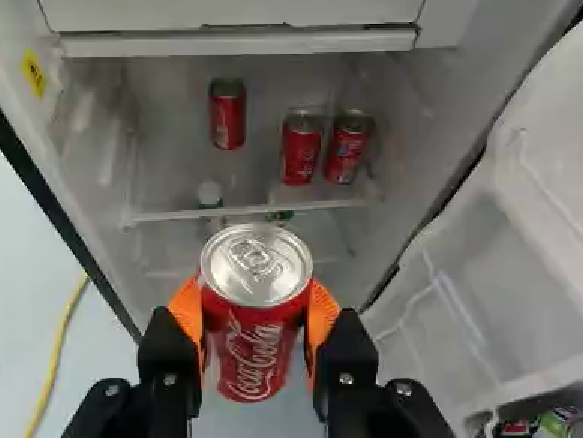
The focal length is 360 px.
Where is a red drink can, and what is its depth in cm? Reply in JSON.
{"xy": [303, 125], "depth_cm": 49.0}
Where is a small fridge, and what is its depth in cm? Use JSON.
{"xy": [519, 243], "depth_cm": 27.8}
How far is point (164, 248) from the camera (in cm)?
66.0
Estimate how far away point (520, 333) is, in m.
0.28
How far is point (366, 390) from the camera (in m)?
0.13
